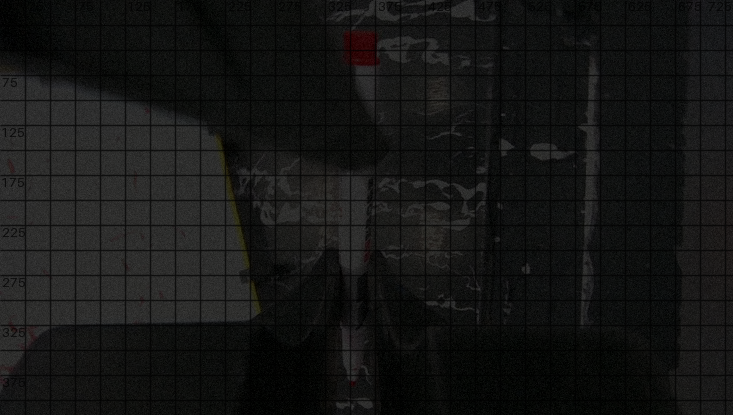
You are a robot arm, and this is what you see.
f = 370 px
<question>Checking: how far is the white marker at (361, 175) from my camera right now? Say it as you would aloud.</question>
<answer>Eleven centimetres</answer>
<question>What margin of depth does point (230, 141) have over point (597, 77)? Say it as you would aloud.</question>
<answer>Thirteen centimetres</answer>
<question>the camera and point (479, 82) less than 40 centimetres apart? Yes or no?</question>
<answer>Yes</answer>
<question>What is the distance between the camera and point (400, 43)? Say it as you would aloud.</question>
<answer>Thirty-three centimetres</answer>
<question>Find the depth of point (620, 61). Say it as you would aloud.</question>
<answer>Twenty-six centimetres</answer>
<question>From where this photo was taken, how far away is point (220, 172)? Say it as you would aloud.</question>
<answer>Thirty-seven centimetres</answer>
